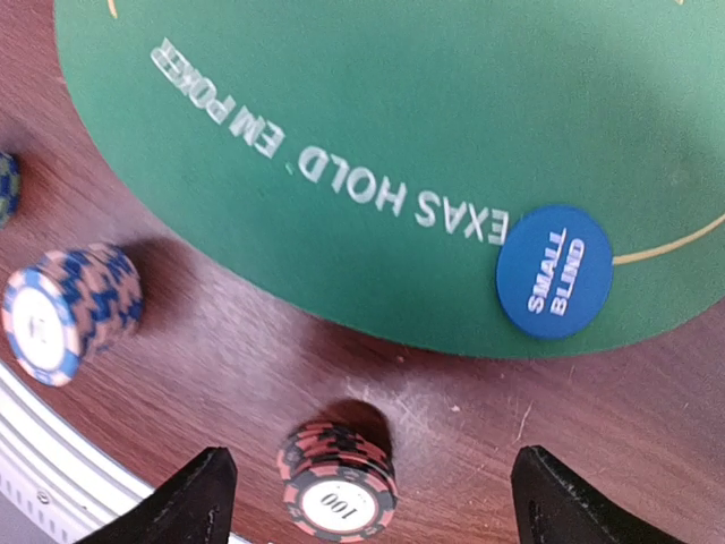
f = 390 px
**Question:** Guess how far the point at <160, 258> is from the lens. (Unit: centimeters)
**Answer:** Approx. 13.7 centimetres.

**Question:** Can you measure the point at <421, 203> to the point at <165, 66>, in centimeters?
**Answer:** Approx. 11.6 centimetres.

**Question:** please estimate depth for the point at <608, 269>
(Unit: centimeters)
**Answer:** Approx. 12.7 centimetres.

**Question:** Work out how far the point at <571, 338> is from the camera's viewpoint. (Unit: centimeters)
**Answer:** Approx. 13.4 centimetres.

